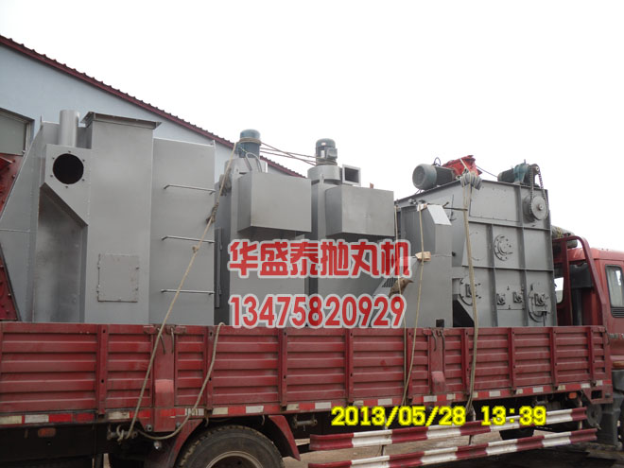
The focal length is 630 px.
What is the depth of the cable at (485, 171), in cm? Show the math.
Opposite edges: (476, 167), (497, 177)
True span: about 29.6 cm
Span in the image = sqrt((497 - 476)^2 + (177 - 167)^2) = 23 px
Distance from the camera = focal length * true span / span in the image = 630 * 29.6 / 23 = 810.8 cm
